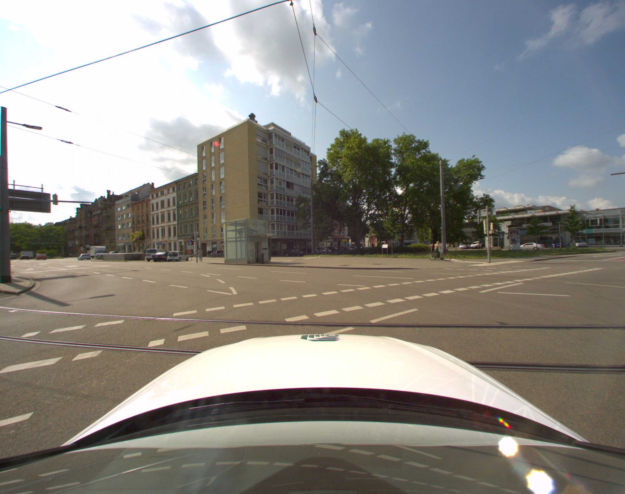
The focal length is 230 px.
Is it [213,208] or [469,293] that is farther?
[213,208]

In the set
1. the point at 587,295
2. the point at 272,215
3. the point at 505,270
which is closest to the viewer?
the point at 587,295

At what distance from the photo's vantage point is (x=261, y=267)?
1847 cm

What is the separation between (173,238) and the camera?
54.5 meters

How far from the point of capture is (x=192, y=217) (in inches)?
1990

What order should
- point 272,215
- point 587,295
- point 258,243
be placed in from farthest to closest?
point 272,215
point 258,243
point 587,295

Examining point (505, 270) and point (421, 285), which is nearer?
point (421, 285)

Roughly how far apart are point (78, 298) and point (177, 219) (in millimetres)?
51499

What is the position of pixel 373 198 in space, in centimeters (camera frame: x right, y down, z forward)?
(921, -757, 3797)

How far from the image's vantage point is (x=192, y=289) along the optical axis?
8.92 meters

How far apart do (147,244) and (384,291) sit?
7260 cm

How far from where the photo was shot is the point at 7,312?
21.1ft

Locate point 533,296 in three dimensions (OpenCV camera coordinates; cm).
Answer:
(570, 132, 616)

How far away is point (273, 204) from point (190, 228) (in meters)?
21.1

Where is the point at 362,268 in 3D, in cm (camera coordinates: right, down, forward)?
(318, 156, 1647)

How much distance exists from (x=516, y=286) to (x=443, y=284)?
2.12 meters

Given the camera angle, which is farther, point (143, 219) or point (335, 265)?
point (143, 219)

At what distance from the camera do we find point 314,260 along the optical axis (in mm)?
25582

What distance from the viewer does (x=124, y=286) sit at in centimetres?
1061

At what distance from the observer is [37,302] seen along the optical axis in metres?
7.81

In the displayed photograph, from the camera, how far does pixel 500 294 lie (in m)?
6.46

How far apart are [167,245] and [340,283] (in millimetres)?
59503

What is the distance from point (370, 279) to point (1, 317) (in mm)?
11360
